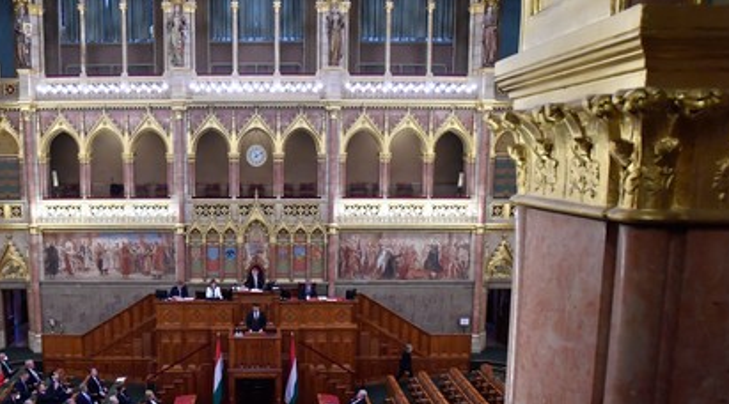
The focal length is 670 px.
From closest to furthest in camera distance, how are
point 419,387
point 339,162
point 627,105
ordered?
point 627,105
point 419,387
point 339,162

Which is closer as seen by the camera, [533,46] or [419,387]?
[533,46]

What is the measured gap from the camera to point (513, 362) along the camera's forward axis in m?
3.77

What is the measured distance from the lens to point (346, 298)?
62.5 feet

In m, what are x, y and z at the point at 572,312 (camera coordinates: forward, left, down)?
(3.16, -0.90, 0.50)

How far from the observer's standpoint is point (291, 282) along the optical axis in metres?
20.8

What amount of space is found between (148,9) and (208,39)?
2.16 meters

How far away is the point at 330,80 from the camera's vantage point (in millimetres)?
20791

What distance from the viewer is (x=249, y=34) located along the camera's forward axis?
21.9 m

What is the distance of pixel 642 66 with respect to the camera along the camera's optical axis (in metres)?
2.73

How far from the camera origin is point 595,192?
302 cm

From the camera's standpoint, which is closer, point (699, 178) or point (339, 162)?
point (699, 178)

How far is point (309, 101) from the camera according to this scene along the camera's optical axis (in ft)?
67.9

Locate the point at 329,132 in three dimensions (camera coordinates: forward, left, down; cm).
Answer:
(2091, 117, -215)

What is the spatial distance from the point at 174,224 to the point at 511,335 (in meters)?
17.4

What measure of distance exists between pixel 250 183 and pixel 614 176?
20354 mm

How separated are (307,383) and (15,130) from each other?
1180cm

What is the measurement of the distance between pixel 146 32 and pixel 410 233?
34.8ft

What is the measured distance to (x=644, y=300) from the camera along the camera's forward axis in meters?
2.85

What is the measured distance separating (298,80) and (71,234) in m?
8.55

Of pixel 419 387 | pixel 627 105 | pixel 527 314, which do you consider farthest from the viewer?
pixel 419 387

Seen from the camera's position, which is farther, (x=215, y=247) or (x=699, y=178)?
(x=215, y=247)

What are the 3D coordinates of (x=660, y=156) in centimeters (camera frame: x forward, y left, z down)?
(278, -109, -16)
